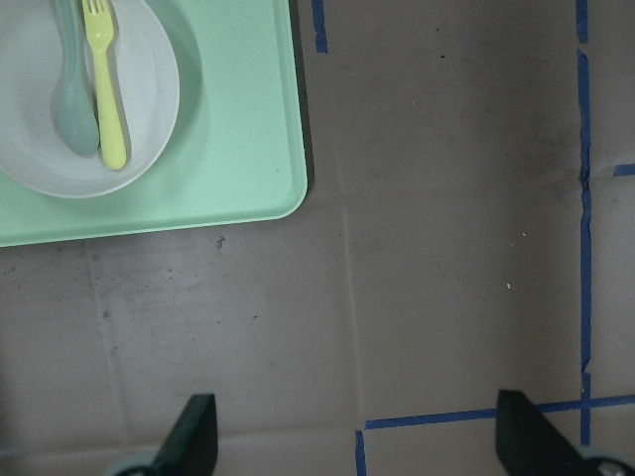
**Question:** How far apart are the surface at [312, 268] and the surface at [103, 272] in real space, point to point in mm?
**Answer:** 205 millimeters

**Question:** distance from the surface at [532, 109] to the surface at [94, 451] in mm?
**Answer:** 559 millimeters

**Question:** Report the depth value at the surface at [175, 93]. Report lengths in mm.
**Answer:** 423 millimeters

**Question:** What's the as-the-crow-flies distance from the surface at [175, 93] to the surface at [290, 163] in mm?
**Answer:** 122 millimeters

**Question:** Distance of the surface at [59, 178] from the lens in mm?
**Answer:** 436 millimeters

**Question:** From this vantage point, how far off is the surface at [312, 268] in mm?
**Answer:** 453 millimeters

**Question:** how far away is the surface at [94, 451] from the camera in this shot
Report lengths in mm.
**Answer:** 487 millimeters

**Question:** does the camera sit more than 800 millimeters from the surface at [103, 272]
**Answer:** no

